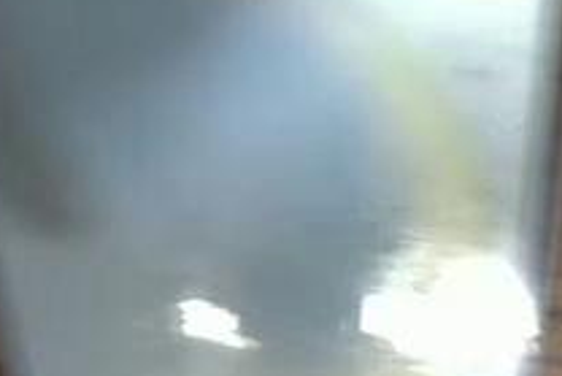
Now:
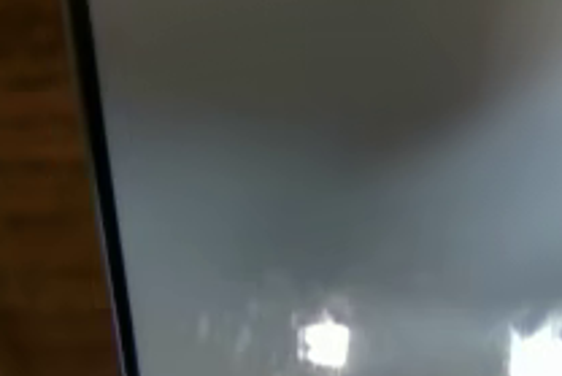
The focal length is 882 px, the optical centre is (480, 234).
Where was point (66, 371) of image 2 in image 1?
out of view
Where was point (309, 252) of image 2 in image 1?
[113, 152]
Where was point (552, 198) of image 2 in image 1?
[289, 99]
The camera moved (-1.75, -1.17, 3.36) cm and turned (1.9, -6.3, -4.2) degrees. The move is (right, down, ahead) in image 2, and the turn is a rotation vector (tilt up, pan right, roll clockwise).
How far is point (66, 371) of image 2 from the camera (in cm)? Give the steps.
In image 1: out of view, so can't triangulate
Depth by eye ≈ 9.6 cm
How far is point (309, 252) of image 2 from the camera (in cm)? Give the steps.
In image 1: (113, 152)
Lens distortion: small
With the camera's turn undone = (113, 152) rotated by (-1.9, 6.3, 4.2) degrees = (229, 162)
Disparity in y = 162 - 252 = -90 px
Pixels from centre = 162 - 234 = -72 px
Depth = (focal length * move down - pixels from centre * move ahead) / disparity = (882 * (-1.17) - (-72) * 3.36) / (-90) = (-1031.94 - (-241.92)) / (-90) = -790.02 / (-90) = 8.8 cm
